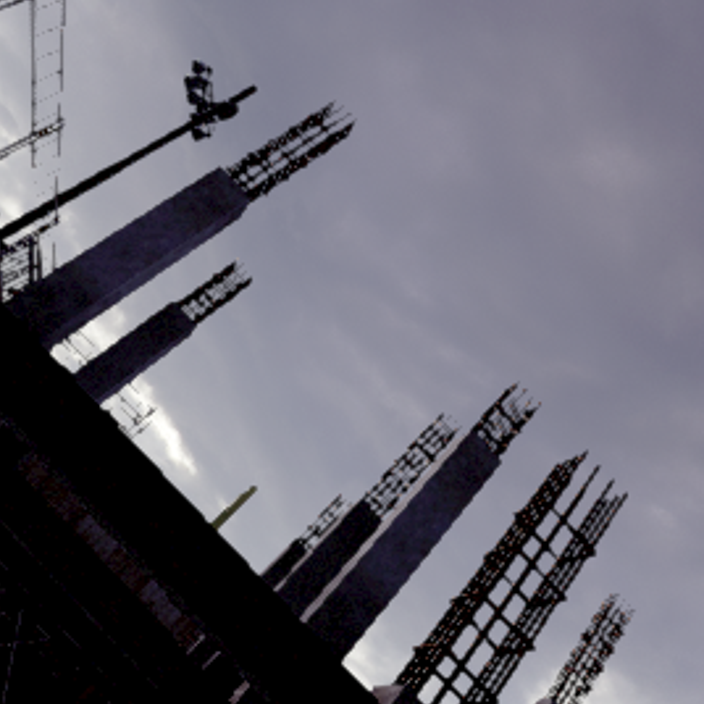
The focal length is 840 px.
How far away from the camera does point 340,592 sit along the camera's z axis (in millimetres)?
10612

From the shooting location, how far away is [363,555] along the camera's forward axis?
10.8 meters

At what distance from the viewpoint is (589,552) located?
614 cm

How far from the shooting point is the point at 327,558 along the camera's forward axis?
15774mm

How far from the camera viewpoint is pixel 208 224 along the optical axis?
37.9 ft

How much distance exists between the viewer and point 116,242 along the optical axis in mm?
11158

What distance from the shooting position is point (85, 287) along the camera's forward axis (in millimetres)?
10893
